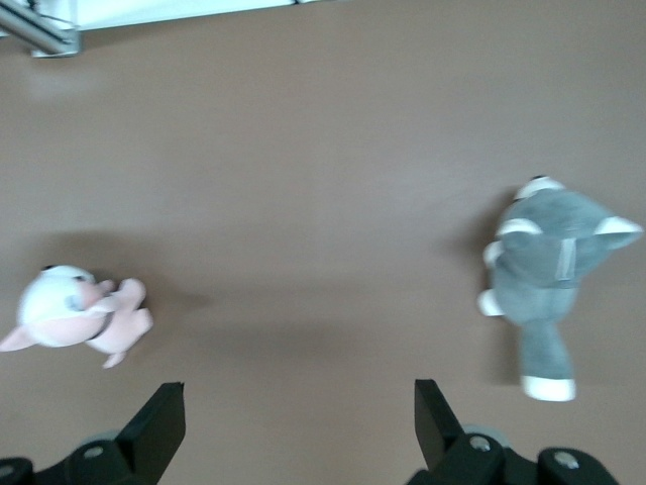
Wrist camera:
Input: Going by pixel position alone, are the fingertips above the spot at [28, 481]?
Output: yes
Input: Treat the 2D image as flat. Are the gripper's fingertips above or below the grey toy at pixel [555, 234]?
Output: below
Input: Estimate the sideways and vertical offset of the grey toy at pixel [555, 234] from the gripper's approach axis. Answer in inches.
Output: right by 10.4, up by 1.6
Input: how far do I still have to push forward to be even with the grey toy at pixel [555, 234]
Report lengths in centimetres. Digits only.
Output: 26.1
